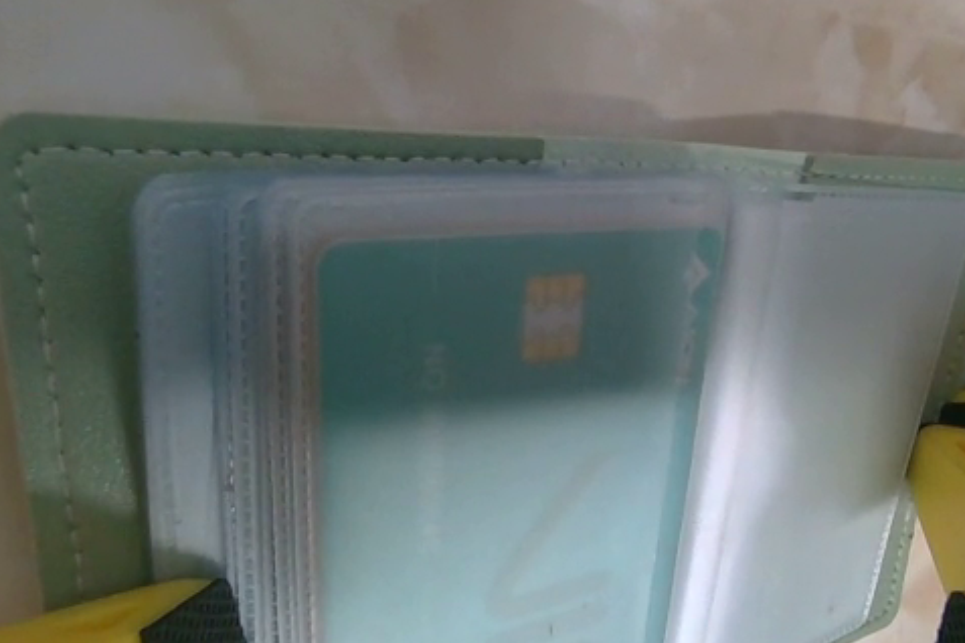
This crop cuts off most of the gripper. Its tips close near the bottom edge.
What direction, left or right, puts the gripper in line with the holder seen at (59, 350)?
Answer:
left
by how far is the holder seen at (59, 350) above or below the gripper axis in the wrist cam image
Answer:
3.5 cm up
